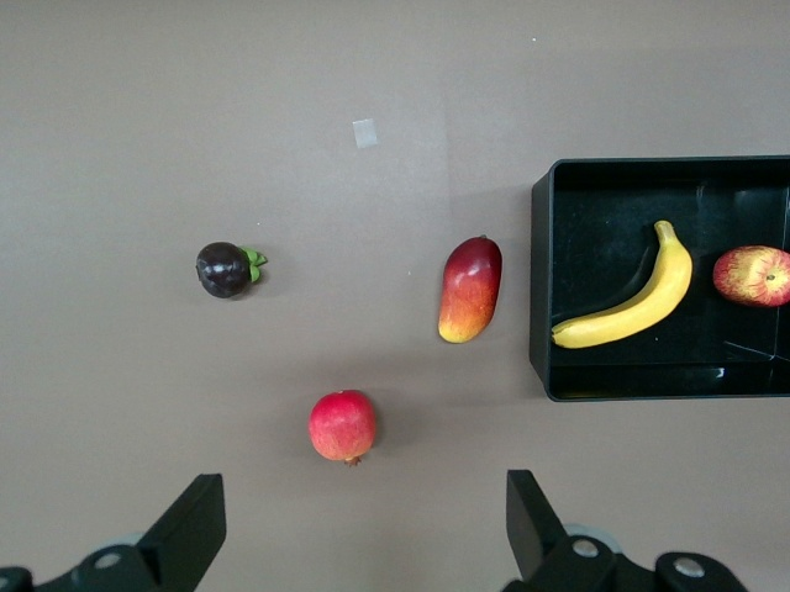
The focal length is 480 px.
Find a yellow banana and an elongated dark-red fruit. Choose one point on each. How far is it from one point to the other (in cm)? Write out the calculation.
Yellow banana: at (636, 310), depth ≈ 53.5 cm
Elongated dark-red fruit: at (469, 290), depth ≈ 51.6 cm
Offset across the image ≈ 19.2 cm
Depth offset = 53.5 − 51.6 = 1.9 cm
Total distance = √(offset across the image² + depth offset²) = √(19.2² + 1.9²) = 19.3 cm
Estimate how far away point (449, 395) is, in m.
0.591
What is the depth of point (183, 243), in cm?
56.5
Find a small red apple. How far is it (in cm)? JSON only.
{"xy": [753, 275], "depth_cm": 51.1}
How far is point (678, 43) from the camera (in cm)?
53.2
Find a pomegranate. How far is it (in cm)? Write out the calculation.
Pixel: (342, 426)
Edge pixels: (307, 427), (377, 427)
Apparent span = 377 − 307 = 70 px
True span ≈ 7.9 cm
Distance from the camera = focal length × true span ÷ apparent span = 480 × 7.9 ÷ 70 = 54.2 cm
